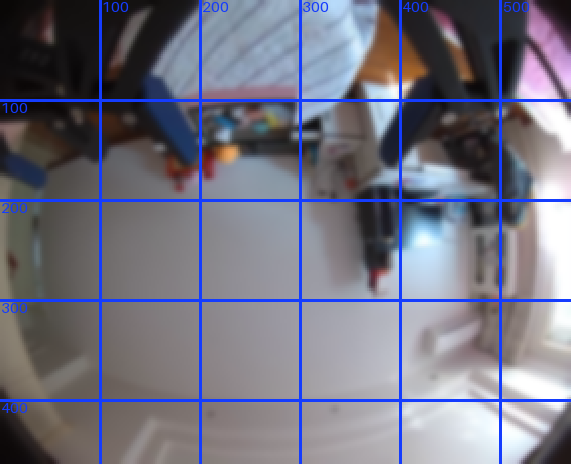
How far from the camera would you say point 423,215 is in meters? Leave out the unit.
1.58

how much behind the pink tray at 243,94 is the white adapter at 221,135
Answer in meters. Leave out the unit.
0.17

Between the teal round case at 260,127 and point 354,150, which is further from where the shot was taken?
point 354,150

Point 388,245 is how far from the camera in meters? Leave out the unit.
1.41

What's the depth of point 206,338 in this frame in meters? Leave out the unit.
1.59

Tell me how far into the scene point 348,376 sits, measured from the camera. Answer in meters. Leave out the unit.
1.66

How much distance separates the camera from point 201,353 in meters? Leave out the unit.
1.57

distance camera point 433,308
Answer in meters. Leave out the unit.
1.74

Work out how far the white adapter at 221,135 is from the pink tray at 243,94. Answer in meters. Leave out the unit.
0.20

